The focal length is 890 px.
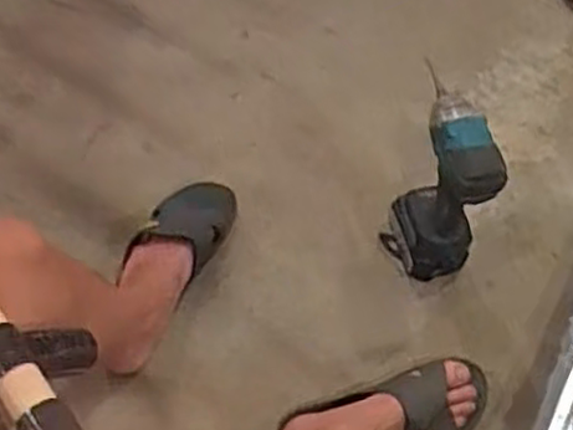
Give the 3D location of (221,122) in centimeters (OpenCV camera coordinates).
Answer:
(-8.7, -12.5, 121.6)

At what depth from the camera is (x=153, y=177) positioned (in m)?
1.19

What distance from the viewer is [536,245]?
3.919 ft

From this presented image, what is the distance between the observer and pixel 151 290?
1.08 metres

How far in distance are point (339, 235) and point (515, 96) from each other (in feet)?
1.37

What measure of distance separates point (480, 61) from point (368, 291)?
0.46 meters

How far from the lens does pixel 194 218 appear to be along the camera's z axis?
1.14 metres

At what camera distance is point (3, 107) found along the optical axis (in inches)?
48.48

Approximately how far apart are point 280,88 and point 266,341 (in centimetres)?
38.1

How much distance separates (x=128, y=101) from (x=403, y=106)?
0.38 m

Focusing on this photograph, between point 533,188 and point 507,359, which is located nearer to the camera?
point 507,359

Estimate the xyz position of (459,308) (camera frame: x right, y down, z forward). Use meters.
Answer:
(0.211, 0.115, 1.086)

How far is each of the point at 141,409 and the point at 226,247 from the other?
9.29 inches

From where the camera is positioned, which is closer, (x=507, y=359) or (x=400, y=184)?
(x=507, y=359)

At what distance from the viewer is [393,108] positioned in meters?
1.27

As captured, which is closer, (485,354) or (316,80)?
(485,354)

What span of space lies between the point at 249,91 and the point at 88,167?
24.9cm

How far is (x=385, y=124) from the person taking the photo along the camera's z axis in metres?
1.26

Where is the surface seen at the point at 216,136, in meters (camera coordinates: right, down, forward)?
(-0.093, -0.106, 1.204)

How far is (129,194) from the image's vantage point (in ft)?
3.86

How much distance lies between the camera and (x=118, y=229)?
119.4cm
